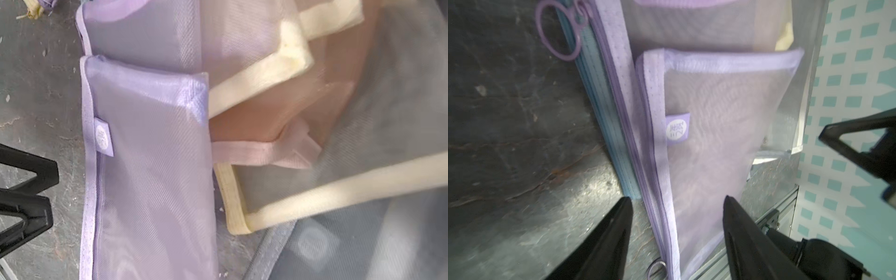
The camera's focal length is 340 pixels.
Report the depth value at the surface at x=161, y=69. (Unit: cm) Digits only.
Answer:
15.6
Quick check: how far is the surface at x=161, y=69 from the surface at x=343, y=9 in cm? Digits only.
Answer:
7.3
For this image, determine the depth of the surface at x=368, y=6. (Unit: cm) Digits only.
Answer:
13.7
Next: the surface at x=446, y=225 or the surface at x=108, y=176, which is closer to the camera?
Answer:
surface at x=446, y=225
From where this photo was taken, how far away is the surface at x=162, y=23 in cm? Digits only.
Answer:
15.2
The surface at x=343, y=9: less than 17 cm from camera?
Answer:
Yes.
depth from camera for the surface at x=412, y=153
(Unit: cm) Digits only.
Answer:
15.0
